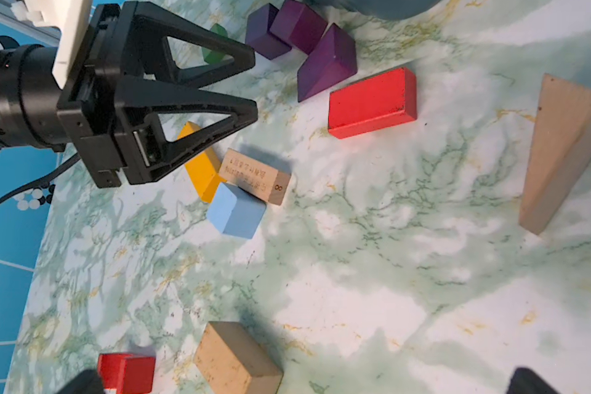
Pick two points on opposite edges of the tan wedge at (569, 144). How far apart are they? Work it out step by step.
Actual span ≈ 5.4 cm
Edge pixels: (555, 214), (582, 86)
Span in the image = sqrt((582 - 555)^2 + (214 - 86)^2) = 131 px
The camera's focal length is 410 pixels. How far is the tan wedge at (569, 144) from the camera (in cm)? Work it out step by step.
Distance = focal length * actual span / span in the image = 410 * 5.4 / 131 = 16.9 cm
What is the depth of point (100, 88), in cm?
23.5
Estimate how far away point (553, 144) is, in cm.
17.2
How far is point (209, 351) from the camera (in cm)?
28.0
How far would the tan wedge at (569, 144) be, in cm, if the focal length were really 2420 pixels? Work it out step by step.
Distance = focal length * actual span / span in the image = 2420 * 5.4 / 131 = 99.8 cm
